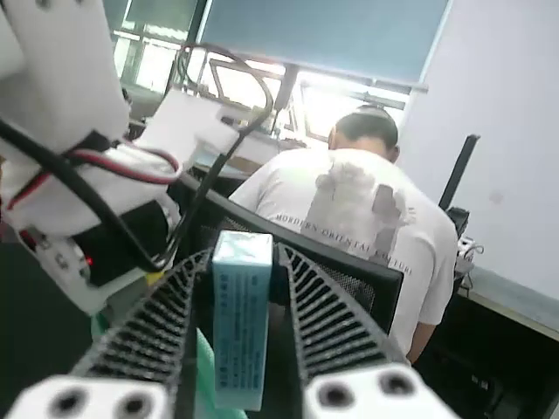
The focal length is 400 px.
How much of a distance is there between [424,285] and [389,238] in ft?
0.390

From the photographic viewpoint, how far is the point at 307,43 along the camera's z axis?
323.7cm

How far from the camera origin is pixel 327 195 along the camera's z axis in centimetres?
76.5

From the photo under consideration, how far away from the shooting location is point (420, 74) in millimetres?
2724

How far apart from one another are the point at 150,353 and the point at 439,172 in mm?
2729

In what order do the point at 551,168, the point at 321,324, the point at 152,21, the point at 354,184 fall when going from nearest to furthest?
the point at 321,324
the point at 354,184
the point at 551,168
the point at 152,21

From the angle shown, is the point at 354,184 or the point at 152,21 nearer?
the point at 354,184

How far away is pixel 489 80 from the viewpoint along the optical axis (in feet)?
8.069

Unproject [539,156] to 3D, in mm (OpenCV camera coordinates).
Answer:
(1496, -274, 2249)

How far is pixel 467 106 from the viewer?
2.522 metres

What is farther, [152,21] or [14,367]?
[152,21]

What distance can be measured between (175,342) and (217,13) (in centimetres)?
412.1

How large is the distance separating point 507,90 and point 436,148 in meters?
0.513

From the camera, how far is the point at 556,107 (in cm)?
222.4

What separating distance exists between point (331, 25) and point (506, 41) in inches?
49.75

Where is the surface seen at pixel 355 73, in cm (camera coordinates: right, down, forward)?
(60.2, -98.5, 297.7)

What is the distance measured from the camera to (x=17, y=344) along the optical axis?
421mm

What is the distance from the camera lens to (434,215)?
757 mm

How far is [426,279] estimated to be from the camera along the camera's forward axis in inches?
29.36

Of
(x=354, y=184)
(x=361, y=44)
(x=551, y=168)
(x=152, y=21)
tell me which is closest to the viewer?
(x=354, y=184)

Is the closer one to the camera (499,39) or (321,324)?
(321,324)

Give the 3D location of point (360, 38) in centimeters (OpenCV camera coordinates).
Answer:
(64.3, -125.0, 299.0)

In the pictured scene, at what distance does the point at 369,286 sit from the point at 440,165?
2255 millimetres
